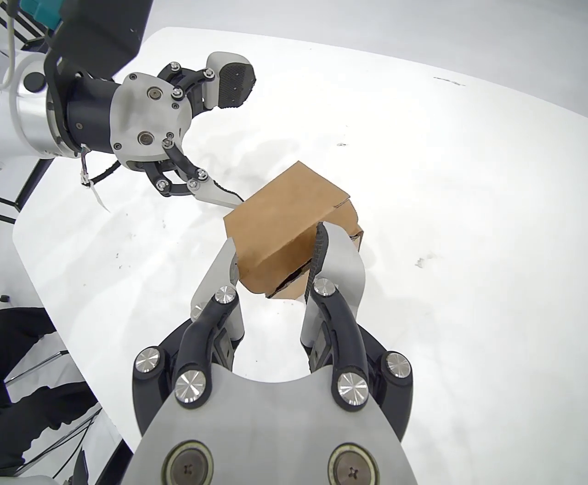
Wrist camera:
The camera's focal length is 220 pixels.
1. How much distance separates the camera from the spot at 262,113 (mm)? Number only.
313
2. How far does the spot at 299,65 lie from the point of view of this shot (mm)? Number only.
319
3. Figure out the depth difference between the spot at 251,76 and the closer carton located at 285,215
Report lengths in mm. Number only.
61
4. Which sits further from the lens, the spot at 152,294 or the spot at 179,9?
spot at 179,9
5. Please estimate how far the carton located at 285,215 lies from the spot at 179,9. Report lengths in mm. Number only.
2681
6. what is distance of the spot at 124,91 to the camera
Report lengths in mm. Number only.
159
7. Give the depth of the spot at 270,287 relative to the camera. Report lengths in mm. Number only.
152
